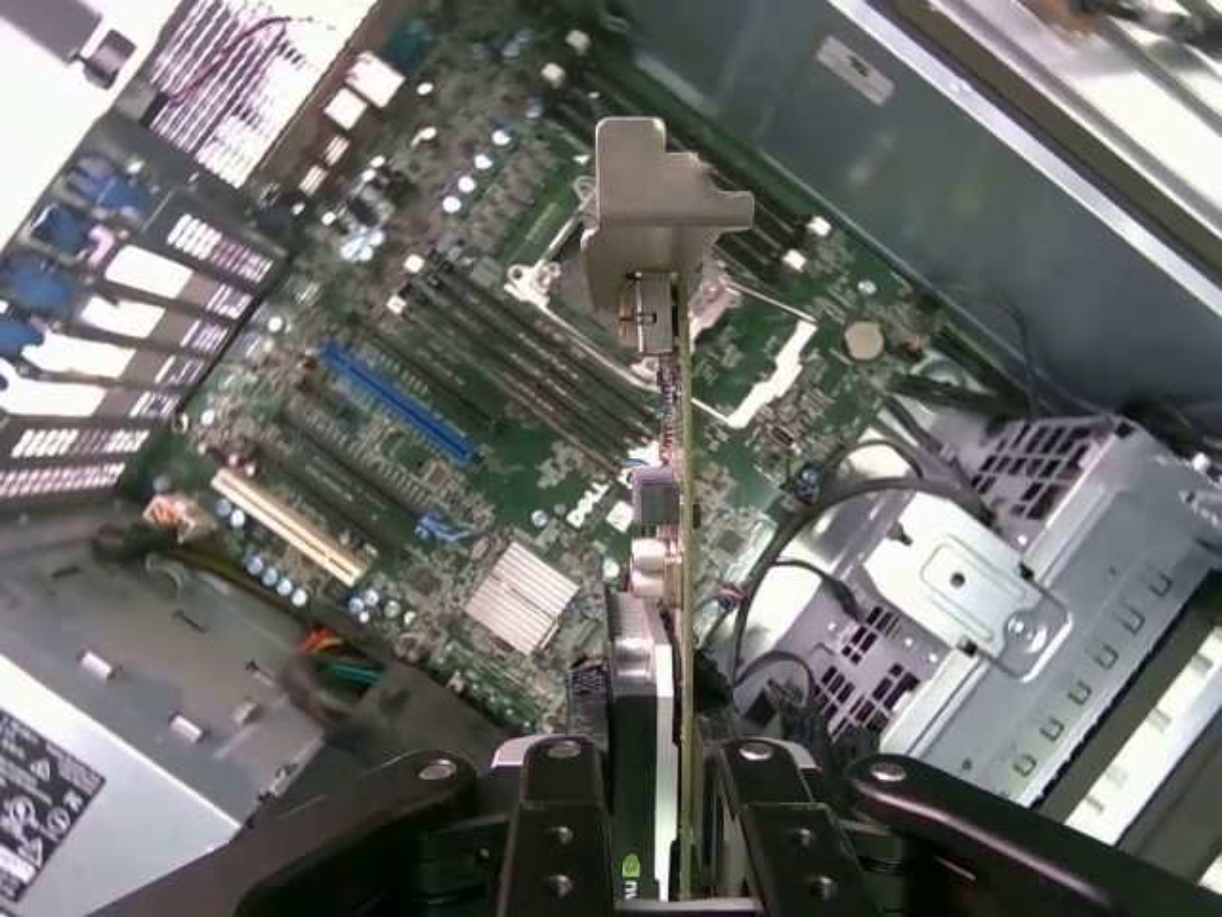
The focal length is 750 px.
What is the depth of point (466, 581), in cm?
38.5
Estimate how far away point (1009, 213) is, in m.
0.278
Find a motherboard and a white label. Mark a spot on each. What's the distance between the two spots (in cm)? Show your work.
Motherboard: at (409, 449), depth ≈ 38.2 cm
White label: at (833, 56), depth ≈ 27.1 cm
Difference in the image plane ≈ 23.1 cm
Depth difference = 38.2 − 27.1 = 11.1 cm
Straight-line distance = √(difference in the image plane² + depth difference²) = √(23.1² + 11.1²) = 25.6 cm
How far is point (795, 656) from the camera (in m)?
0.376
